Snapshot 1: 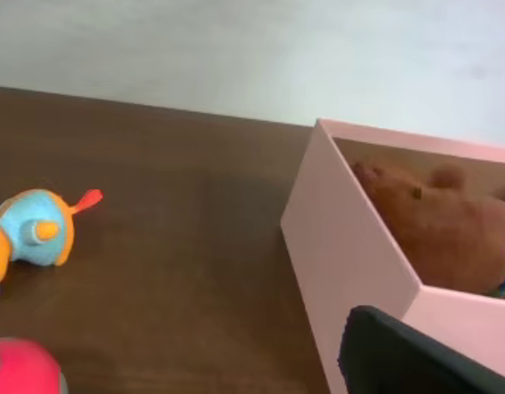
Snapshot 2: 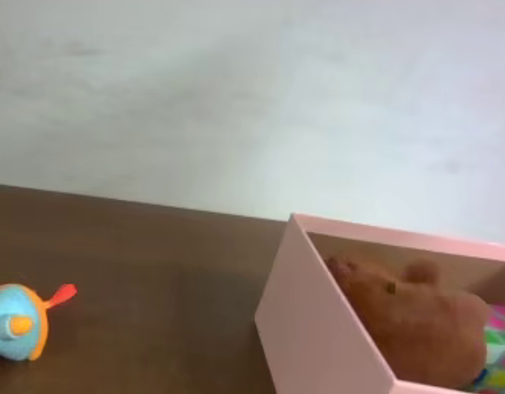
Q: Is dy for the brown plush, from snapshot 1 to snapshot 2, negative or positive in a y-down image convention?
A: positive
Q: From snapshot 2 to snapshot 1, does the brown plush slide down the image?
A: no
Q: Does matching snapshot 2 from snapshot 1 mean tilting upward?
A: yes
